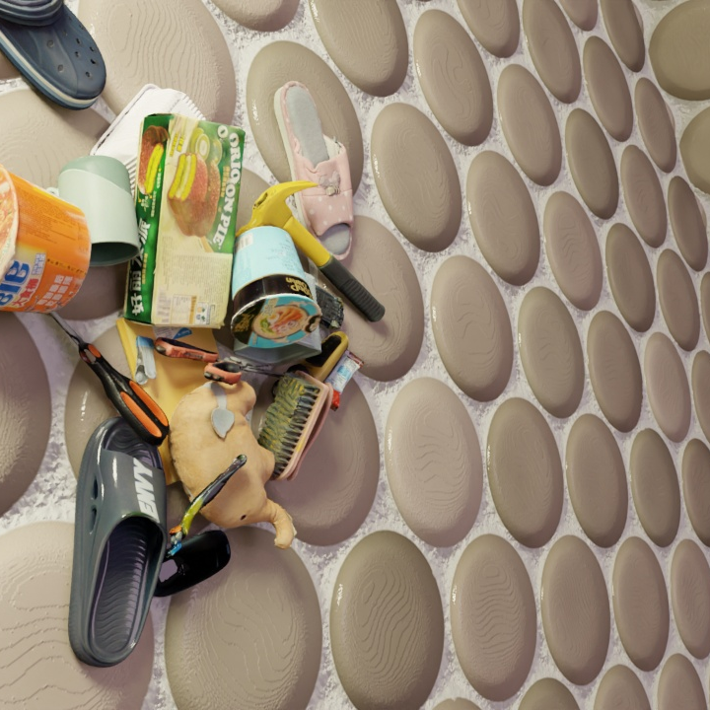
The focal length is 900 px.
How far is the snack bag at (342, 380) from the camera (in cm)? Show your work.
Opposite edges: (359, 359), (331, 409)
True span ≈ 8.3 cm
Span in the image = √((359 − 331)² + (409 − 359)²) = 57 px
Distance from the camera = focal length × true span ÷ span in the image = 900 × 8.3 ÷ 57 = 131.1 cm
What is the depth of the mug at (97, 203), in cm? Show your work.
Opposite edges: (87, 156), (109, 266)
True span ≈ 12.6 cm
Span in the image = √((109 − 87)² + (266 − 156)²) = 112 px
Distance from the camera = focal length × true span ÷ span in the image = 900 × 12.6 ÷ 112 = 101.2 cm
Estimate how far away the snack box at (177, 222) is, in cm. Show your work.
Opposite edges: (192, 117), (172, 326)
True span ≈ 24.6 cm
Span in the image = √((192 − 172)² + (326 − 117)²) = 210 px
Distance from the camera = focal length × true span ÷ span in the image = 900 × 24.6 ÷ 210 = 105.4 cm
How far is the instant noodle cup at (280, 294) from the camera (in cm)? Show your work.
Opposite edges: (273, 226), (273, 348)
True span ≈ 14.9 cm
Span in the image = 348 − 226 = 122 px
Distance from the camera = focal length × true span ÷ span in the image = 900 × 14.9 ÷ 122 = 109.9 cm
